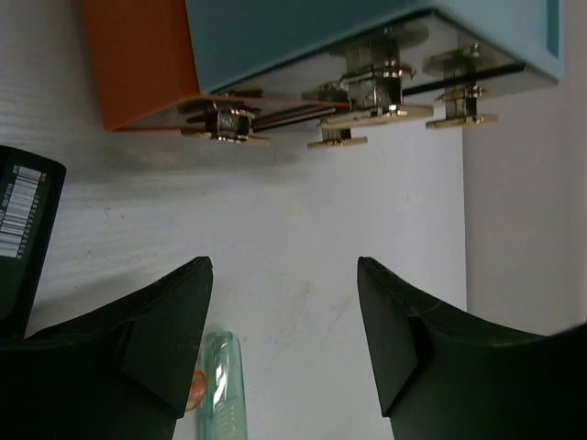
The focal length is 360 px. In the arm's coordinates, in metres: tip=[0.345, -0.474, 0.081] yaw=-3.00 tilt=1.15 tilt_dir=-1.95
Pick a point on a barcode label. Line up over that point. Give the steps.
Barcode label: at (15, 225)
Spot straight below the gripper: (195, 257)
Gap right in the picture ≈ -0.081 m
Gap up in the picture ≈ 0.016 m
Picture right, in the arm's axes = (cos(yaw), sin(yaw)) = (cos(-3.00), sin(-3.00)) = (-0.990, -0.141)
Picture up, in the arm's axes = (-sin(yaw), cos(yaw)) = (0.141, -0.990)
Move = gap right · picture right + gap up · picture up = -0.081 · (-0.990, -0.141) + 0.016 · (0.141, -0.990) = (0.082, -0.004) m
Goal = tip + move = (0.345, -0.474) + (0.082, -0.004) = (0.427, -0.478) m
Length of the move = √(0.082² + (-0.004)²) = 0.082 m
Lined up already (within 0.02 m)? 0.082 ≥ 0.02, so no
